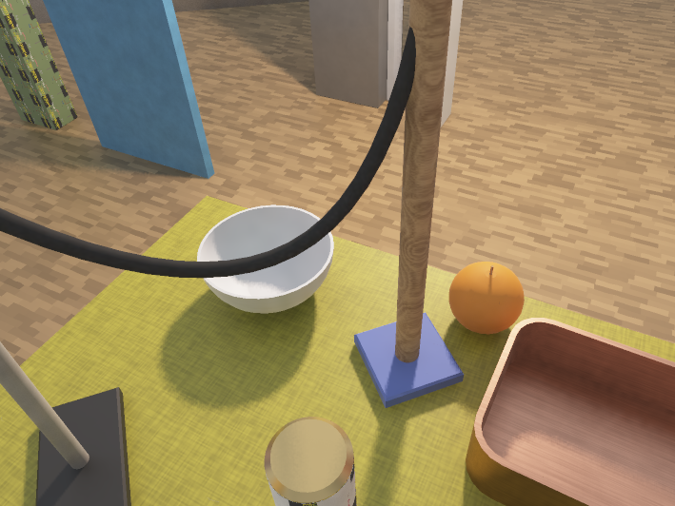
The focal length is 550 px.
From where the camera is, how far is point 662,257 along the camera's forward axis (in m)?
1.781

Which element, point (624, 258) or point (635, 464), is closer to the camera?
point (635, 464)

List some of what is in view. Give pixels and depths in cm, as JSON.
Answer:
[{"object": "bowl", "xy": [262, 238], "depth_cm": 62.7}, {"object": "can", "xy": [313, 480], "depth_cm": 30.8}]

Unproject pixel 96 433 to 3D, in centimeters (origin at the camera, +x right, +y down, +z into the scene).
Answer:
(-20.5, 15.4, 46.8)

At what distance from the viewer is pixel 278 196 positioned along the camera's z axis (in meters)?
2.115

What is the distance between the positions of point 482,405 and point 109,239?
182.2cm

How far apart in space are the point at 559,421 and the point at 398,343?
0.152m

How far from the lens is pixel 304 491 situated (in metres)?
0.304

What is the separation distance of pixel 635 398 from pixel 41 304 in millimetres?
1764

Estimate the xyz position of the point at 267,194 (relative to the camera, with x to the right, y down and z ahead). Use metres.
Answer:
(-0.273, -0.227, 2.127)

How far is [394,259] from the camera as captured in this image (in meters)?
0.625

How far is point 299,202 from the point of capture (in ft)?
6.834

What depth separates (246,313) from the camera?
577mm

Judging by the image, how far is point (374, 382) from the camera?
500 mm

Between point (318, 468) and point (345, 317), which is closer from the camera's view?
point (318, 468)

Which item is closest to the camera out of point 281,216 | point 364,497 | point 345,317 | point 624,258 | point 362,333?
point 364,497

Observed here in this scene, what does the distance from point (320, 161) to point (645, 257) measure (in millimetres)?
1254

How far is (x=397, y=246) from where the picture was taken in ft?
6.161
